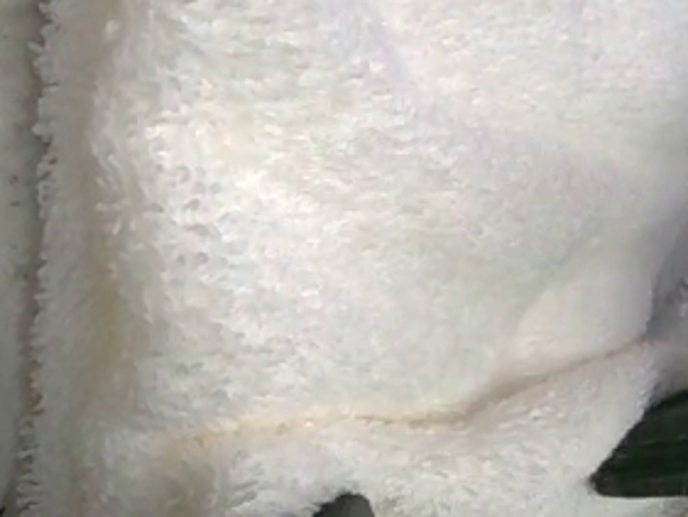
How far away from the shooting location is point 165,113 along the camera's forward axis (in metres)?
0.107

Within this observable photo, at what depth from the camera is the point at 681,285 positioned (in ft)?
0.923

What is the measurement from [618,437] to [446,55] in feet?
0.301

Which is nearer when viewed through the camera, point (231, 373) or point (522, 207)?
point (231, 373)

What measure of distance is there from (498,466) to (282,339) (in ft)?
0.183

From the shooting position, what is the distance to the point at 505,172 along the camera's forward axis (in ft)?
0.508

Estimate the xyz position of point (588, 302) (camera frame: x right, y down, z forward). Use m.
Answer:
(0.046, 0.008, 0.198)

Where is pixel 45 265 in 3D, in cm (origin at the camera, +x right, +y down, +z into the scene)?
(-3.1, 0.1, 11.3)

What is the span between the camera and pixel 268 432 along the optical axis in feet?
0.415

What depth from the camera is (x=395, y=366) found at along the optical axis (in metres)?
0.145

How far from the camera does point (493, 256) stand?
0.157 m

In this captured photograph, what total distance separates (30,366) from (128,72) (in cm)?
3.4

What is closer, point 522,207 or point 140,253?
point 140,253

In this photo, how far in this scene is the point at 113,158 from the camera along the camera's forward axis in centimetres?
10.6

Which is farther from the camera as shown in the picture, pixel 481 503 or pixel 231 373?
pixel 481 503

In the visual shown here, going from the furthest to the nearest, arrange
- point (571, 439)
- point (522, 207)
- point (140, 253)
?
point (571, 439) > point (522, 207) > point (140, 253)

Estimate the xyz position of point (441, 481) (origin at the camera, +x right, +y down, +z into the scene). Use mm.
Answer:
(14, 33, 153)

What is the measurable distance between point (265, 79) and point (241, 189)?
1.2 cm

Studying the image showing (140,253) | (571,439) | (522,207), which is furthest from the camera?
(571,439)

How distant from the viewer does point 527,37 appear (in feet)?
0.516

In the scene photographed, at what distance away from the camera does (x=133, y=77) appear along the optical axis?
0.105m

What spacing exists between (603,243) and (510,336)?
31 millimetres
